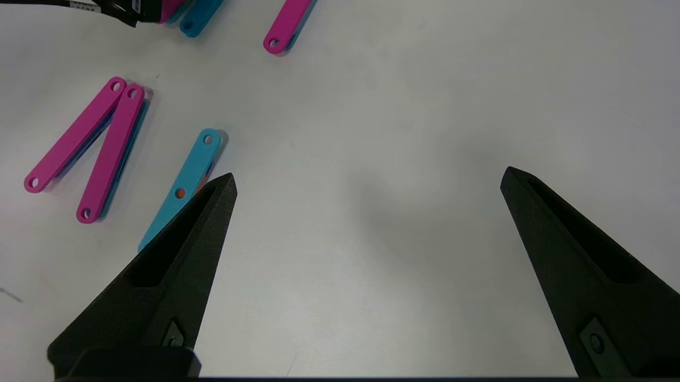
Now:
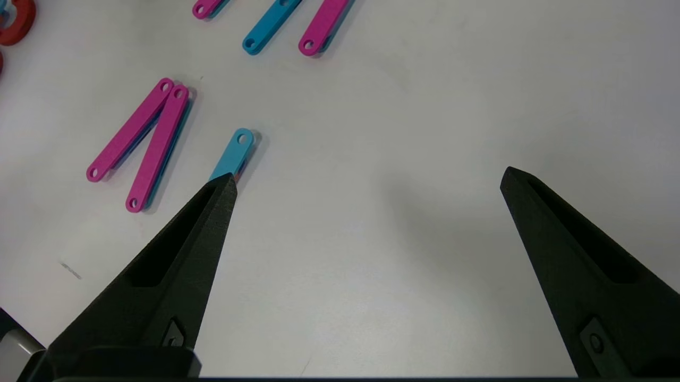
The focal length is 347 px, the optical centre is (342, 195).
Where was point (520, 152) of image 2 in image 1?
[483, 143]
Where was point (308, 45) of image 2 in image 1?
[273, 43]
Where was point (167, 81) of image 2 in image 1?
[118, 81]
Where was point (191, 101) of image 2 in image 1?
[147, 101]
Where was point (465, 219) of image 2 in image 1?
[438, 208]
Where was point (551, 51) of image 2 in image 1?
[504, 50]
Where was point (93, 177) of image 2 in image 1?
[33, 187]
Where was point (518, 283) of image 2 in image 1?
[489, 264]
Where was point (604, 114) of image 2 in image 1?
[552, 107]
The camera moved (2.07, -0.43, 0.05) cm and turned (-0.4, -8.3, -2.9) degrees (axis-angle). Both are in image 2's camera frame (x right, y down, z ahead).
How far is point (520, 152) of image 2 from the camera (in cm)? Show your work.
Same point in image 1: (483, 143)
Lens distortion: small
Corrected for the turn = (483, 143) rotated by (0.4, 8.3, 2.9) degrees = (549, 146)
Parallax in x = 549 - 520 = 29 px
Pixels from centre = 549 - 342 = 207 px
Depth = (focal length · move right - pixels from centre · move ahead) / parallax = (347 · 2.07 - 207 · 0.05) / 29 = (718.29 - 10.35) / 29 = 707.94 / 29 = 24.4 cm
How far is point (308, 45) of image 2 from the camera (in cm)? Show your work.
Same point in image 1: (273, 43)
Lens distortion: small
Corrected for the turn = (273, 43) rotated by (0.4, 8.3, 2.9) degrees = (332, 41)
Parallax in x = 332 - 308 = 24 px
Pixels from centre = 332 - 342 = -10 px
Depth = (focal length · move right - pixels from centre · move ahead) / parallax = (347 · 2.07 - (-10) · 0.05) / 24 = (718.29 - (-0.5)) / 24 = 718.79 / 24 = 29.9 cm
